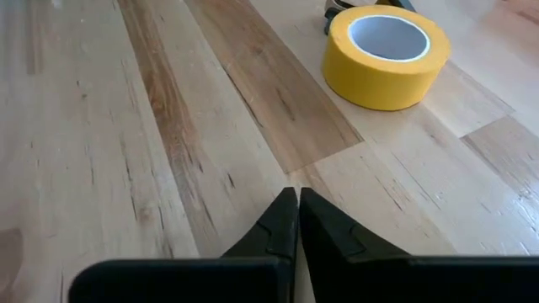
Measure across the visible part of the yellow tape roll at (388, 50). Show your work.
Real size ≈ 5.4 cm
Edge pixels: (327, 46), (439, 69)
Size in pixels = √((439 - 327)² + (69 - 46)²) = 114 px
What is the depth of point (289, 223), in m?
0.07
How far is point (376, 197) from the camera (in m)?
0.12
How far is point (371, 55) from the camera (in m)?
0.13
